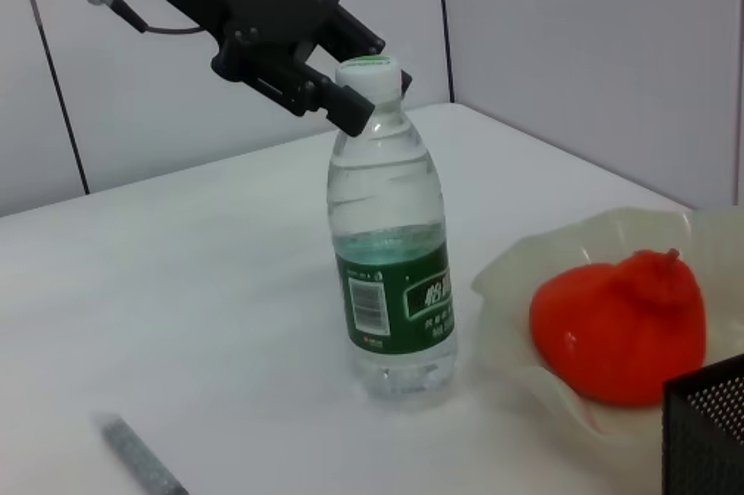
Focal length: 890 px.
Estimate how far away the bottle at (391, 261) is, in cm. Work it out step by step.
True span ≈ 18.4 cm
Opposite edges: (369, 58), (406, 395)
Span in the image = √((406 − 369)² + (395 − 58)²) = 339 px
Distance from the camera = focal length × true span / span in the image = 890 × 18.4 / 339 = 48.3 cm
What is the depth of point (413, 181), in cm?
44.5
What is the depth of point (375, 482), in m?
0.440
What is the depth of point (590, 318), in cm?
45.1
